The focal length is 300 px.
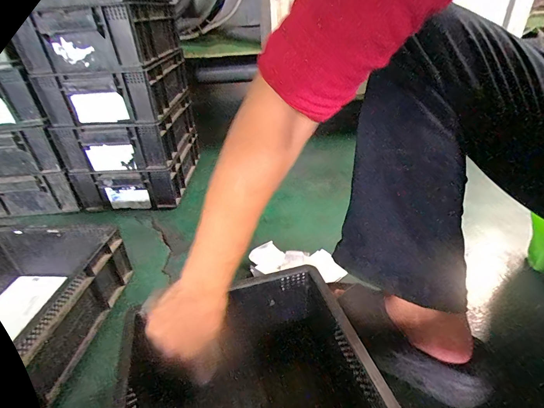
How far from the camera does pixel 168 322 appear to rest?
1.055 ft

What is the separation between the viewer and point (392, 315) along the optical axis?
390 millimetres

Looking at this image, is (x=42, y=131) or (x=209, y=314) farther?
(x=42, y=131)

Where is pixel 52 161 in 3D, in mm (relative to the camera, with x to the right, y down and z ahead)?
(-511, -98, 709)

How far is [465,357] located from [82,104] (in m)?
0.807

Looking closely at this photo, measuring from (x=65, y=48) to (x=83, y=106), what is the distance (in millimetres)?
116

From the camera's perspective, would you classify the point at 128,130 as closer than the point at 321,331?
No

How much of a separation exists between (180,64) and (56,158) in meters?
0.390

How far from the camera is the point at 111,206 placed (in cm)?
76.8

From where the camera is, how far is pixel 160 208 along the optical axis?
79.2 cm

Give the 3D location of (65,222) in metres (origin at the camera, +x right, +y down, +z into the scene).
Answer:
(-0.522, 0.047, 0.768)

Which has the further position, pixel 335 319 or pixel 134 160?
pixel 134 160

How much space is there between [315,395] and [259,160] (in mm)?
302

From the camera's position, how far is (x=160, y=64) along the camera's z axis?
68.4 centimetres

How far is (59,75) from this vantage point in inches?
23.85

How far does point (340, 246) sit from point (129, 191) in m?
0.549

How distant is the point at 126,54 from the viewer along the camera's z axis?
2.107 feet

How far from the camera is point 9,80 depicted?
0.599m

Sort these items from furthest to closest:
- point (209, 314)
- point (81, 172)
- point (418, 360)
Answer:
1. point (81, 172)
2. point (418, 360)
3. point (209, 314)

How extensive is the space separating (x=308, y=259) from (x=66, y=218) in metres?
0.617

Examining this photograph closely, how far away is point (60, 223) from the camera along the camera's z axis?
756 millimetres

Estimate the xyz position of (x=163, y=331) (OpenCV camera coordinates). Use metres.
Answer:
(-0.114, 0.133, 0.319)

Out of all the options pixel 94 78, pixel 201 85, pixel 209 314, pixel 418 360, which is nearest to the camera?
pixel 209 314
